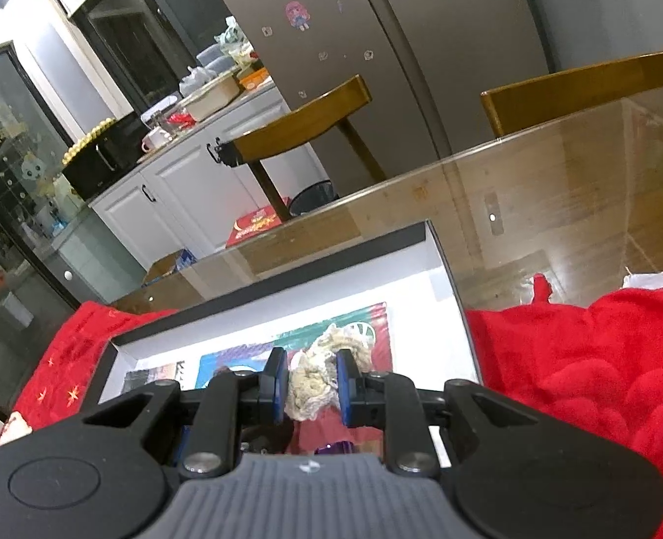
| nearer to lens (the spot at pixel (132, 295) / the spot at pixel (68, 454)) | the spot at pixel (68, 454) |
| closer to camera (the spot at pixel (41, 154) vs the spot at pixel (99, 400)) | the spot at pixel (99, 400) |
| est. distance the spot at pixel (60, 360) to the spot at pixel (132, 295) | 16.4cm |
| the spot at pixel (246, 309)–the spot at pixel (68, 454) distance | 23.1cm |
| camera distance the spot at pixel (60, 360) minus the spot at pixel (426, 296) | 21.6cm |
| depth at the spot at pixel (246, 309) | 27.8cm |
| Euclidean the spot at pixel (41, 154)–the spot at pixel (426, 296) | 238.1cm |
